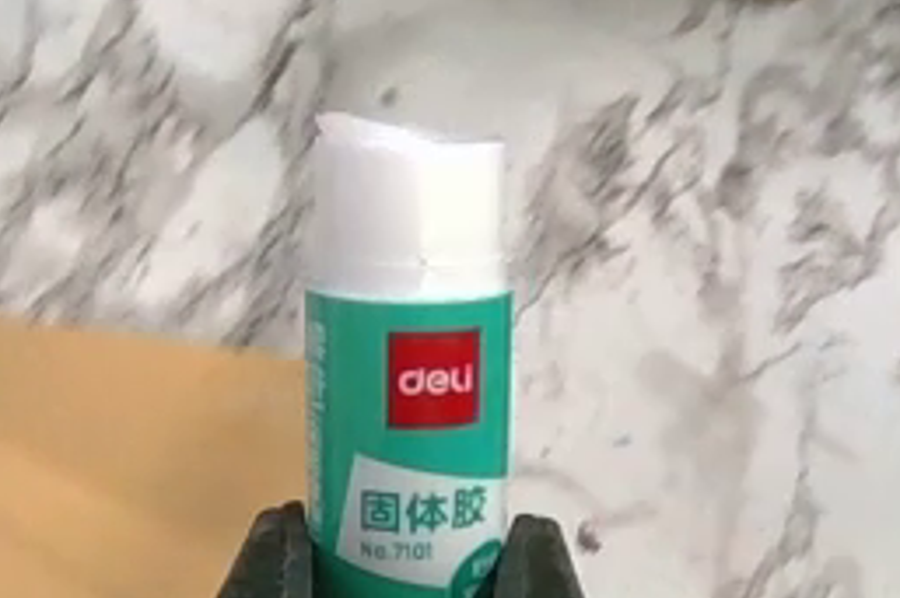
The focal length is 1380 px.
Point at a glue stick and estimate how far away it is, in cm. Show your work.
Pixel: (407, 229)
Opposite edges: (309, 507), (502, 507)
Apparent span = 502 - 309 = 193 px
True span: about 1.8 cm
Distance = focal length * true span / apparent span = 1380 * 1.8 / 193 = 12.9 cm
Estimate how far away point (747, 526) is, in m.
0.463
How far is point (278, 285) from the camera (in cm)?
40.9
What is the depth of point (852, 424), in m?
0.501
